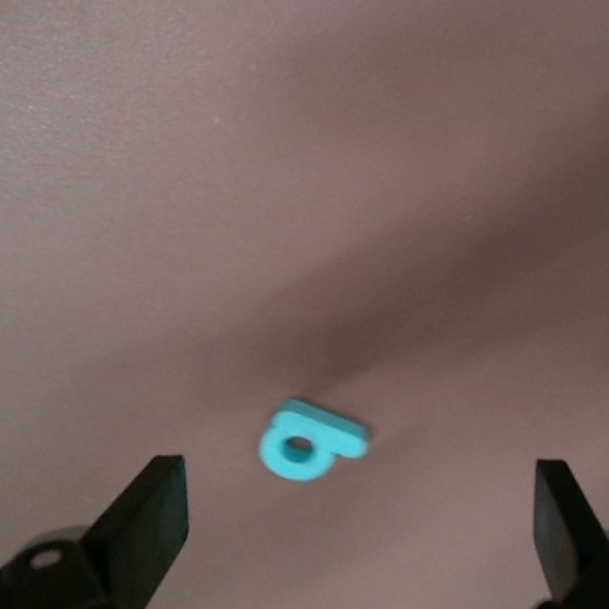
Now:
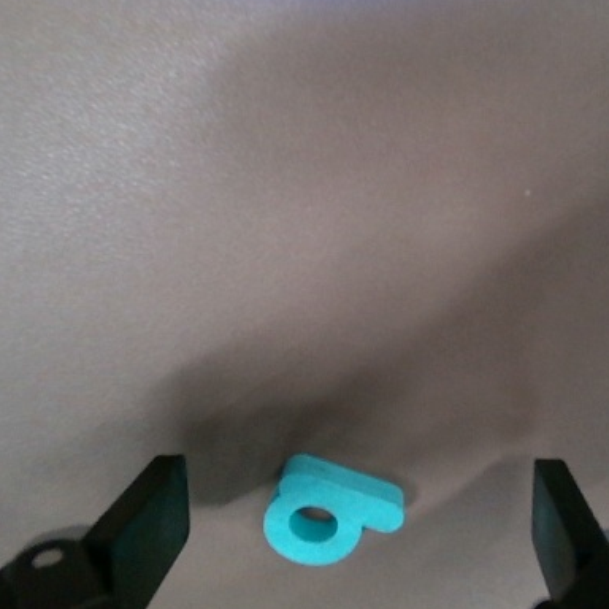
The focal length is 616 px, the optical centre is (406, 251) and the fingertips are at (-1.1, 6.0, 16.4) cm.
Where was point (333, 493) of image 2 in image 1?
[314, 428]
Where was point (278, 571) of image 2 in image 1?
[268, 481]
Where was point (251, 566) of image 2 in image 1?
[246, 479]
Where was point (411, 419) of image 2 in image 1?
[384, 364]
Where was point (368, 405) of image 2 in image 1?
[351, 351]
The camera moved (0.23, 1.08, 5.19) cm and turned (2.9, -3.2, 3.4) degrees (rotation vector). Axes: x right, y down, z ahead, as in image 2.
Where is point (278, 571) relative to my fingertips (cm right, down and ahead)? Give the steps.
In image 1: (268, 481)
Lens distortion: small
Corrected for the turn = (268, 481) rotated by (-2.9, 3.2, -3.4) degrees = (316, 522)
Parallax in y = 522 − 571 = -49 px
Pixels from centre = 522 − 251 = 271 px
Depth = (focal length × move down − pixels from centre × move ahead) ÷ parallax = (616 × 1.08 − 271 × 5.19) ÷ (-49) = (665.28 − 1406.49) ÷ (-49) = -741.21 ÷ (-49) = 15.1 cm
Right of the camera = (x − centre x) × depth ÷ focal length = (278 − 406) × 15.1 ÷ 616 = -3.1 cm
Down from the camera = (y − centre y) × depth ÷ focal length = (571 − 251) × 15.1 ÷ 616 = 7.8 cm
Offset = (right, down, depth) − fingertips = (-3.1, 7.8, 15.1) − (-1.1, 6.0, 16.4) = (-2.0, 1.8, -1.3) cm
Between the fingers? no
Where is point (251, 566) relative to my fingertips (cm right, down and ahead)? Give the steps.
In image 1: (246, 479)
Lens distortion: small
Corrected for the turn = (246, 479) rotated by (-2.9, 3.2, -3.4) degrees = (294, 520)
Parallax in y = 520 − 566 = -46 px
Pixels from centre = 520 − 251 = 269 px
Depth = (focal length × move down − pixels from centre × move ahead) ÷ parallax = (616 × 1.08 − 269 × 5.19) ÷ (-46) = (665.28 − 1396.11) ÷ (-46) = -730.83 ÷ (-46) = 15.9 cm
Right of the camera = (x − centre x) × depth ÷ focal length = (251 − 406) × 15.9 ÷ 616 = -4.0 cm
Down from the camera = (y − centre y) × depth ÷ focal length = (566 − 251) × 15.9 ÷ 616 = 8.1 cm
Offset = (right, down, depth) − fingertips = (-4.0, 8.1, 15.9) − (-1.1, 6.0, 16.4) = (-2.9, 2.1, -0.5) cm
Between the fingers? no
